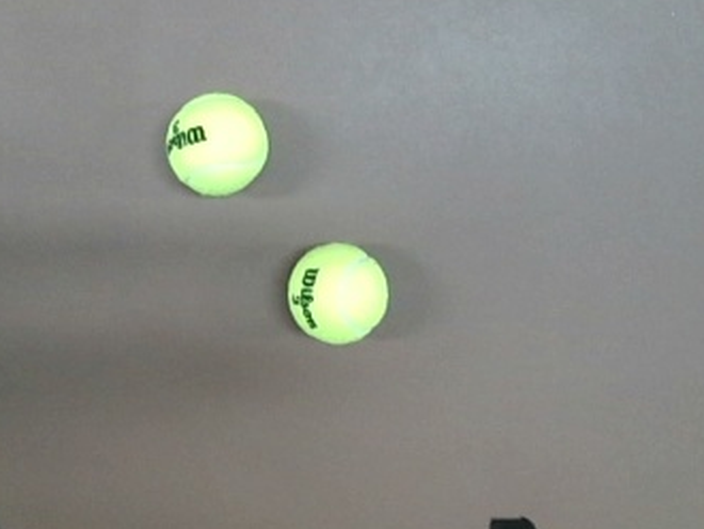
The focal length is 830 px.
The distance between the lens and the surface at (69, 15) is 22 inches.
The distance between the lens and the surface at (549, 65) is 23 inches.
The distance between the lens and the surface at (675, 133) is 23 inches.
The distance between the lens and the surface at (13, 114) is 23 inches.
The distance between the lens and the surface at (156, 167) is 23 inches.
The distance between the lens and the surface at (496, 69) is 23 inches.
